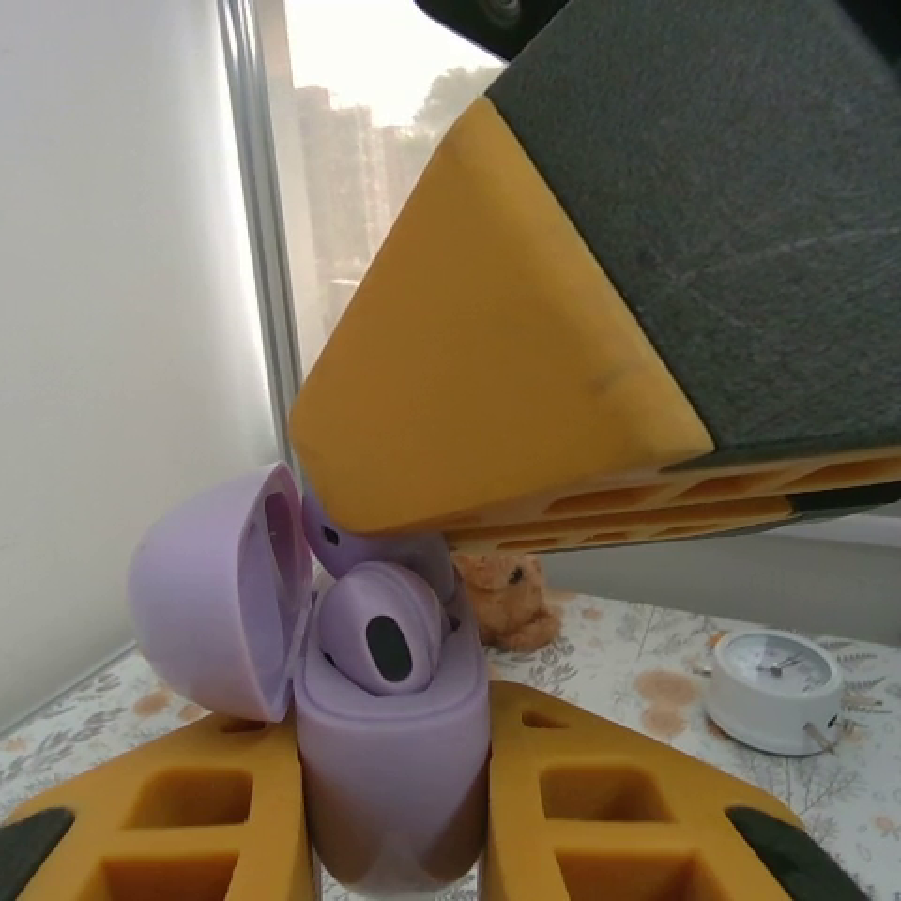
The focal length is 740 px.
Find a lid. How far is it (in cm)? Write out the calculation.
Pixel: (222, 571)
Opposite edges: (219, 487), (219, 710)
Apparent size = 710 - 487 = 223 px
Physical size ≈ 2.3 cm
Distance = focal length · physical size / apparent size = 740 · 2.3 / 223 = 7.6 cm
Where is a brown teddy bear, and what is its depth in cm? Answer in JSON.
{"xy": [505, 582], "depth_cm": 62.1}
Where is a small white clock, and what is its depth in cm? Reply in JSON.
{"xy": [776, 689], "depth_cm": 48.3}
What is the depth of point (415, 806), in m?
0.069
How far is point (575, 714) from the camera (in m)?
0.079
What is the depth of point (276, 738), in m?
0.074
